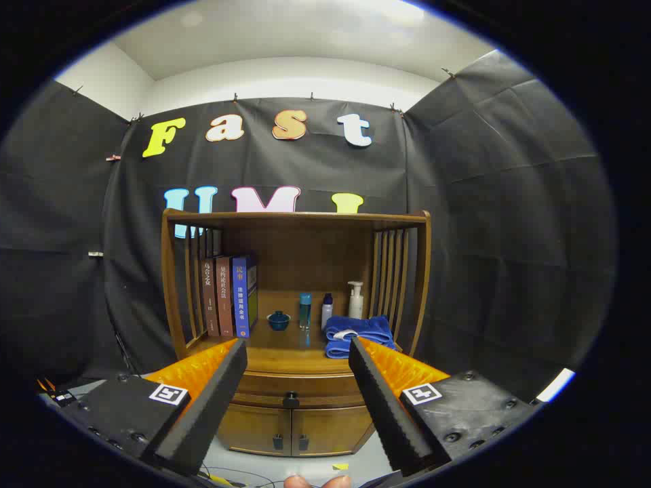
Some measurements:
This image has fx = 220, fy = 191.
> Can you estimate how far the point at (347, 91) is from the point at (432, 317) in mm?
That's roughly 1683mm.
> Does the point at (263, 224) lie beyond 400mm of the camera? Answer yes or no.
yes
> Is the distance from the camera to the point at (191, 282) greater than the distance to the point at (125, 289)? Answer yes or no.
no
> Between the point at (152, 325) and the point at (347, 91), which is nearer the lens?
The point at (152, 325), I think.
> I need the actual distance from the point at (152, 325) to the point at (191, 282), not the on-screen one. Report lengths in mm.
Best guess: 958mm.
> Find the distance between the point at (355, 196) and the point at (263, 224). Report lengths in mm.
About 704mm, straight-line.
